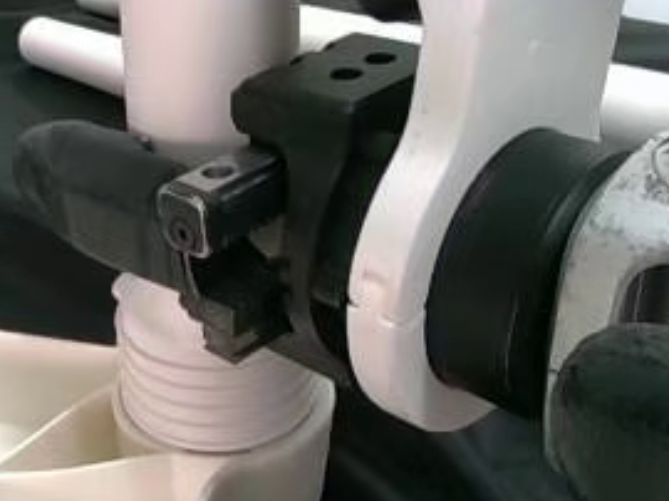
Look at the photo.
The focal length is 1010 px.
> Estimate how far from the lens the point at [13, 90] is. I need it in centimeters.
Estimated at 58 centimeters.
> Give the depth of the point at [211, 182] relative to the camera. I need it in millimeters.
Estimated at 179 millimeters.
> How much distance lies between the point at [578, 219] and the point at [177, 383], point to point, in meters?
Best guess: 0.11 meters.
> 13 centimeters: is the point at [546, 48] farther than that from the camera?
yes
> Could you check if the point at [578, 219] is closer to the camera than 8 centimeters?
no
